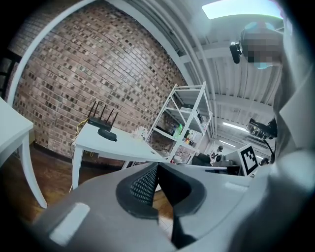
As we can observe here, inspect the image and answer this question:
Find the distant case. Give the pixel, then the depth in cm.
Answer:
[107,135], 51.1 cm

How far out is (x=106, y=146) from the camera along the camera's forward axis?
430mm

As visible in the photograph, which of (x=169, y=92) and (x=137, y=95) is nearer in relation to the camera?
(x=137, y=95)

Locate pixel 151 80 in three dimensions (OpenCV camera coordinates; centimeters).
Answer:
(-9.5, -70.6, 105.9)

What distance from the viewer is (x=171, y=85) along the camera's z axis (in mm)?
1332

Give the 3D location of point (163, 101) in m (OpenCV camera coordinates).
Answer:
(0.116, -0.441, 1.338)

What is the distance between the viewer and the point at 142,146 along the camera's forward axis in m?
0.865

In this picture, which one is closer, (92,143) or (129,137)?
(92,143)

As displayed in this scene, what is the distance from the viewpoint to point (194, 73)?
4.890ft

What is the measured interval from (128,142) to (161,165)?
72.7cm

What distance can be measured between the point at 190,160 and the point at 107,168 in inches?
64.66

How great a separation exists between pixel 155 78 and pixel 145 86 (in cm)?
23.8

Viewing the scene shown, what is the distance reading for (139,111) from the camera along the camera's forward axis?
3.641 ft

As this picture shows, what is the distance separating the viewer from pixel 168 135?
1.055 meters

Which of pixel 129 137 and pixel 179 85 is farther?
pixel 179 85

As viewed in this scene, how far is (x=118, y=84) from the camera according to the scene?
80.4 cm

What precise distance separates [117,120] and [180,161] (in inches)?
50.36

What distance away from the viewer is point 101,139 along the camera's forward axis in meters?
0.459
